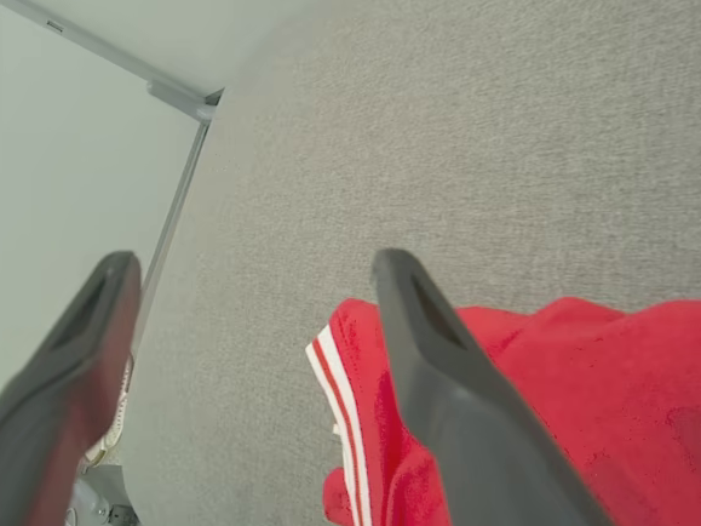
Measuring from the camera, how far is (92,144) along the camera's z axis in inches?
41.20

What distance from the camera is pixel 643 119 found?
23.6 cm

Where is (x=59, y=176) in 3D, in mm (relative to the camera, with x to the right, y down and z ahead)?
(-533, -159, 1017)

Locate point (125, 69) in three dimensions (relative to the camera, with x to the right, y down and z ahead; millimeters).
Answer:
(-434, -378, 1081)

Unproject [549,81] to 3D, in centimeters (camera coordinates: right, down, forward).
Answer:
(8.6, -8.0, 27.6)

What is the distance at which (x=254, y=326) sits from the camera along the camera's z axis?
1.369ft

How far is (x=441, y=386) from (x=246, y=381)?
13.31 inches

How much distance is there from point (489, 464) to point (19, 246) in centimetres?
109.2

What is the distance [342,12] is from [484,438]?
1.492 ft

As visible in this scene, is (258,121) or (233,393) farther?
(258,121)

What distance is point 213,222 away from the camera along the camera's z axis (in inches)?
21.14

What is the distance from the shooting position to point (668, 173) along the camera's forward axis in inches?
8.78

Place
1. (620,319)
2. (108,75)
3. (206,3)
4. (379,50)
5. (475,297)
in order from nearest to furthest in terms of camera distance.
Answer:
1. (620,319)
2. (475,297)
3. (379,50)
4. (206,3)
5. (108,75)

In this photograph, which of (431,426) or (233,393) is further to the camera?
(233,393)

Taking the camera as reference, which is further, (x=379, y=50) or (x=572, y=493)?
(x=379, y=50)

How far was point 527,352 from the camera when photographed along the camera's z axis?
0.730 feet

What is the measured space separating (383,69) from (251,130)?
0.18m

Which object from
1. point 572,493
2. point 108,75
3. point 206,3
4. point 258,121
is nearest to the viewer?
point 572,493

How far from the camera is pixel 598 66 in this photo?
0.26 m

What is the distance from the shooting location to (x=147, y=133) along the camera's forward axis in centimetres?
112.1

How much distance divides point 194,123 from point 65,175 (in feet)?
0.93

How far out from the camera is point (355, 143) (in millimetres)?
381

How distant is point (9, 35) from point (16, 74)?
0.07 metres
